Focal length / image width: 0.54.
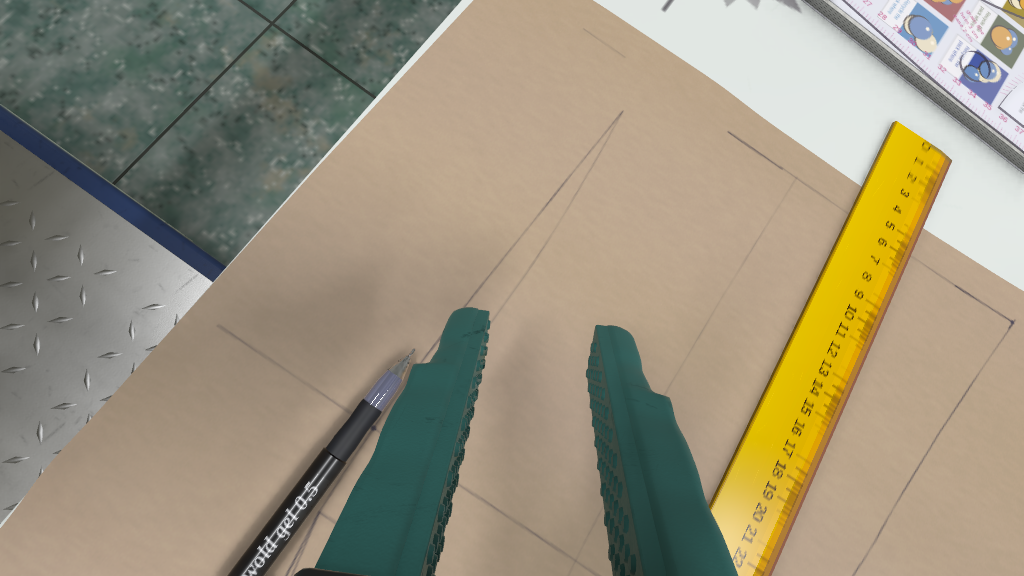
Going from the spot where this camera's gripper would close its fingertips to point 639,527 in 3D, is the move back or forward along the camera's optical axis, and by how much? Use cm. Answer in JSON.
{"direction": "back", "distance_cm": 7.9}

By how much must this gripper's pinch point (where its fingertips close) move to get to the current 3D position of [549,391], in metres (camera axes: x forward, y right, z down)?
(0.064, 0.007, 0.026)

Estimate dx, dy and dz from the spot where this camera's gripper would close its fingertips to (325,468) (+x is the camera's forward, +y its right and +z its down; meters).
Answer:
(0.036, -0.076, 0.049)

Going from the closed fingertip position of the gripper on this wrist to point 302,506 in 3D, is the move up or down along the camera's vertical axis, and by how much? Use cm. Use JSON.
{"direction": "down", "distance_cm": 6.2}

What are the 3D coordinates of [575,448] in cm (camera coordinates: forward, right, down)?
(22.9, 2.6, 6.5)

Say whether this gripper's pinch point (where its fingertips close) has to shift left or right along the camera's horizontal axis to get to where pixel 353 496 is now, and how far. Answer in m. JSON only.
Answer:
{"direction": "left", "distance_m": 0.033}

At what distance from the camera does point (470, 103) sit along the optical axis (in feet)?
0.824

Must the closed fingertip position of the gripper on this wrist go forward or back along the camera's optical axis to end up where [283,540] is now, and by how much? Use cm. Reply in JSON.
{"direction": "forward", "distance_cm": 3.0}

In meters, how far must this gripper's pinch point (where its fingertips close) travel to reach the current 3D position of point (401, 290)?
0.084

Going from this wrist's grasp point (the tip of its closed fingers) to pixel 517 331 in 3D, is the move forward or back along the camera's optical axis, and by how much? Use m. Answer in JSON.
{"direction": "forward", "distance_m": 0.067}

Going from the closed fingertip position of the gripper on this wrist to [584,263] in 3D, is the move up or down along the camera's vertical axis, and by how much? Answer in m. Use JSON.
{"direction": "up", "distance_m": 0.027}

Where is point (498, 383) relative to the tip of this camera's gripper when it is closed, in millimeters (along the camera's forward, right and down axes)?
(62, -14, 23)

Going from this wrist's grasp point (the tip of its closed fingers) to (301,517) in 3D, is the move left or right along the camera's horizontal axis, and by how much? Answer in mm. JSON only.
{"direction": "left", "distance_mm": 83}

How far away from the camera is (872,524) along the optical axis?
241mm

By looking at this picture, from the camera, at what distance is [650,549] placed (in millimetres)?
84

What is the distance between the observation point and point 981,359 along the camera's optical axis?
265mm

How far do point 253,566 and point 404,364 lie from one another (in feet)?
0.279

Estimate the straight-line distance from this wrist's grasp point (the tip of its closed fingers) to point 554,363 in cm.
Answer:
6.9
